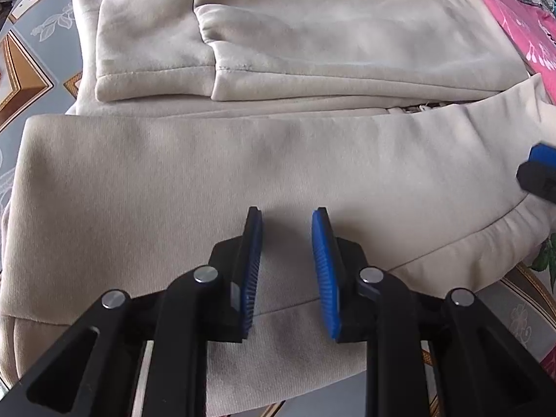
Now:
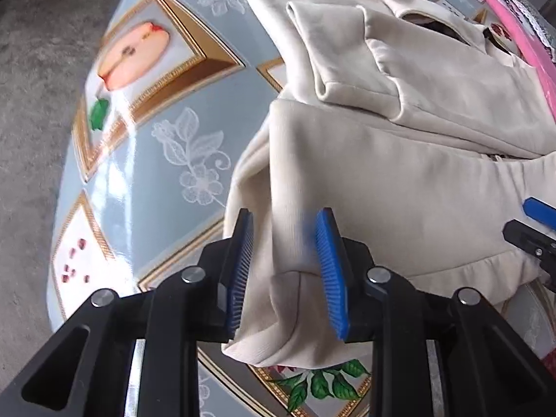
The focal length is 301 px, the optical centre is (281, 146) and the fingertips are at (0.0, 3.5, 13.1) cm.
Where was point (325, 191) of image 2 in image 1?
[67, 217]
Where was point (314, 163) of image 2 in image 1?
[54, 184]
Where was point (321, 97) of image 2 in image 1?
[97, 97]
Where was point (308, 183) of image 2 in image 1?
[39, 211]
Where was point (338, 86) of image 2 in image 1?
[107, 79]
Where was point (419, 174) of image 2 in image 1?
[241, 161]
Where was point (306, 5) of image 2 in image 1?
out of view
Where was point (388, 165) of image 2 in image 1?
[176, 161]
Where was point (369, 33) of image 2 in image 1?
[200, 0]
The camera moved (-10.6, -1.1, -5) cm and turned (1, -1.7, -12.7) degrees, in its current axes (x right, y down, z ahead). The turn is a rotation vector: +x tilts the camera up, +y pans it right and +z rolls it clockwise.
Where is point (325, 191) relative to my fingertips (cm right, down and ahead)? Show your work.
In image 1: (67, 217)
Lens distortion: too large to triangulate
Depth by eye ~ 14.4 cm
Right of the camera = (x - centre x) * depth / focal length = (325 - 281) * 14.4 / 301 = 2.1 cm
Down from the camera = (y - centre y) * depth / focal length = (191 - 146) * 14.4 / 301 = 2.2 cm
Offset = (right, down, depth) - fingertips = (2.1, 2.2, 14.4) - (0.0, 3.5, 13.1) = (2.1, -1.3, 1.3) cm
Would the fingertips close on that exact spot? no
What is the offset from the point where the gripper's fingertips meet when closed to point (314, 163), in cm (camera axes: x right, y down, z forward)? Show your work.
In image 1: (54, 184)
Lens distortion: too large to triangulate
Depth by eye ~ 14.7 cm
Right of the camera = (x - centre x) * depth / focal length = (314 - 281) * 14.7 / 301 = 1.6 cm
Down from the camera = (y - centre y) * depth / focal length = (163 - 146) * 14.7 / 301 = 0.8 cm
Offset = (right, down, depth) - fingertips = (1.6, 0.8, 14.7) - (0.0, 3.5, 13.1) = (1.6, -2.7, 1.6) cm
Would the fingertips close on that exact spot? no
